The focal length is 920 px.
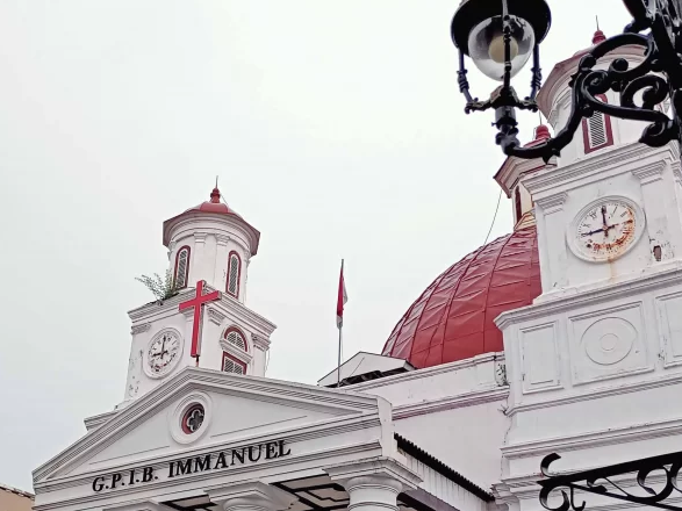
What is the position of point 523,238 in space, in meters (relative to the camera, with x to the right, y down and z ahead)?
(4.64, -0.41, 23.74)

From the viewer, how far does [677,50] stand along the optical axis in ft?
15.1

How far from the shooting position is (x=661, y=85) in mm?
5292

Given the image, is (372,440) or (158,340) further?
(158,340)

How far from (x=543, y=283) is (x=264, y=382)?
18.5 ft

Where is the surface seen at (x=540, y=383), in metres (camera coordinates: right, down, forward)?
(3.34, 2.16, 15.51)

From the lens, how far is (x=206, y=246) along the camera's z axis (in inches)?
903

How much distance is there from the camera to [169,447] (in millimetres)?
14878

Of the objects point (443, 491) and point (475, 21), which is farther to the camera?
point (443, 491)

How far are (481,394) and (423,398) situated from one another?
4.28 feet

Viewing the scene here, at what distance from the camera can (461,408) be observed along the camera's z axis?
56.8 ft

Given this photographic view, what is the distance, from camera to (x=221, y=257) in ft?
75.3

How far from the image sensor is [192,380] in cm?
1502

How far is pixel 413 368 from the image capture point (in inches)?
774

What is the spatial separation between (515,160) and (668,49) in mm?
23751

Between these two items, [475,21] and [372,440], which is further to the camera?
[372,440]

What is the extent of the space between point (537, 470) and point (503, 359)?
283 cm

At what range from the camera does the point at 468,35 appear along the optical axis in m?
5.44

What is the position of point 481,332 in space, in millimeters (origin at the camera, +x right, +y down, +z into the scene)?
(3041, 1688, 20047)

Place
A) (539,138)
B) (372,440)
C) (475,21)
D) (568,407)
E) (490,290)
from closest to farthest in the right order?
(475,21), (372,440), (568,407), (490,290), (539,138)

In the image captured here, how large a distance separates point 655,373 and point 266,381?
6136 mm

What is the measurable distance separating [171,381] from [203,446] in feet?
4.72

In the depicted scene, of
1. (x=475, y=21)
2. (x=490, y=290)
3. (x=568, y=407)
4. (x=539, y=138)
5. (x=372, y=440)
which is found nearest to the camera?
(x=475, y=21)
